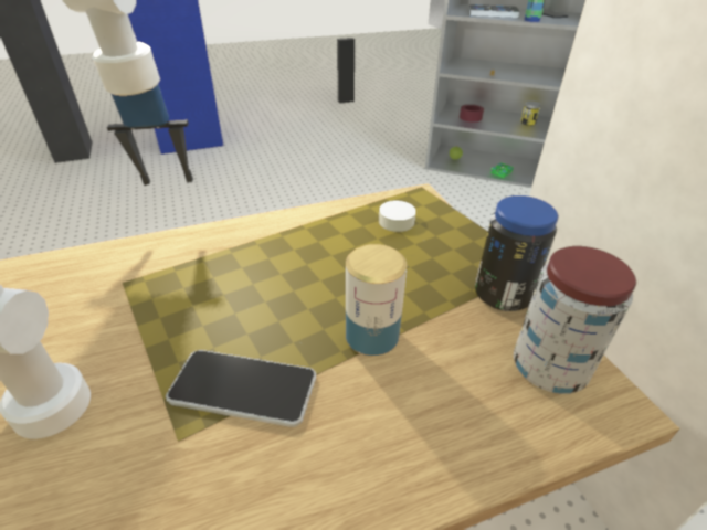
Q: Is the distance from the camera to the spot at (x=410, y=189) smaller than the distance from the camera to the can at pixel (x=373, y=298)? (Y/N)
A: N
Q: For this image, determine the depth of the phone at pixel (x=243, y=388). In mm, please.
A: 495mm
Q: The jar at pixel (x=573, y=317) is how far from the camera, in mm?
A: 433mm
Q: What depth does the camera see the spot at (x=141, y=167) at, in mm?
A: 662mm
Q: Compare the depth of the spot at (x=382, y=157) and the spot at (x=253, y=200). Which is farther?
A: The spot at (x=382, y=157)
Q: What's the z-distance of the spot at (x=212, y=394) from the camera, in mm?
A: 488mm
